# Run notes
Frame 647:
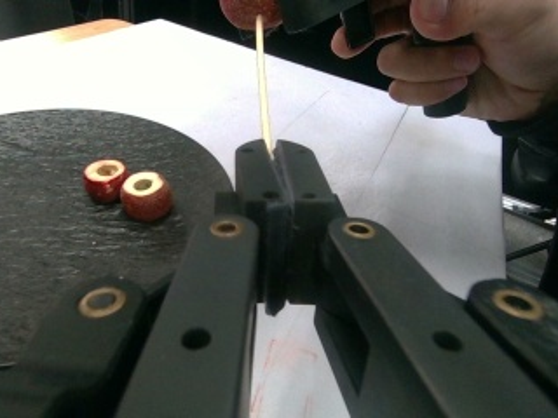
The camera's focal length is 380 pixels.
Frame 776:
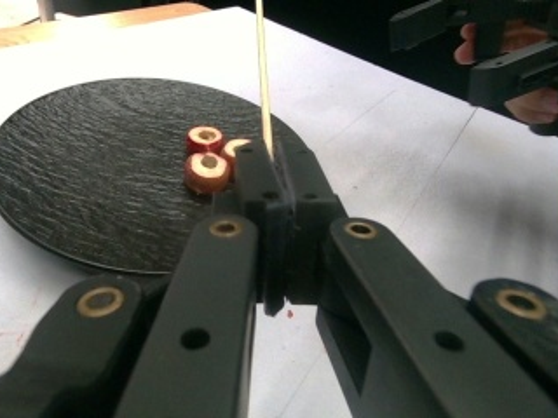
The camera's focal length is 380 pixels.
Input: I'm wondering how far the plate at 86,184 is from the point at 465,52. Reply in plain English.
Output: It's about 281 mm.
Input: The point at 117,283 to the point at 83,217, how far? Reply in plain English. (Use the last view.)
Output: Straight line: 155 mm.
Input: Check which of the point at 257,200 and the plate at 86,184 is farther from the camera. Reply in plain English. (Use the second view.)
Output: the plate at 86,184
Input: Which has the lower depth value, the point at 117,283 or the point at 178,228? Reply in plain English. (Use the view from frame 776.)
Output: The point at 117,283 is in front.
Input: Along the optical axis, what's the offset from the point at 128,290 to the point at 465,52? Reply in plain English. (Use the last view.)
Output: By about 225 mm.
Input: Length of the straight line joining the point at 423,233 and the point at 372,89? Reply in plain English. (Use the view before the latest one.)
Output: Estimated: 266 mm.
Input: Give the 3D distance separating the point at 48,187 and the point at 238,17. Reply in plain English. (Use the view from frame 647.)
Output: approx 160 mm
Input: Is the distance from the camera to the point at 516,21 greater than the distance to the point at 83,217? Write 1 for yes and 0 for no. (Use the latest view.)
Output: 1
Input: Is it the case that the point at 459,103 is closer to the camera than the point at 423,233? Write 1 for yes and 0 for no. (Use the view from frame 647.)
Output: 1
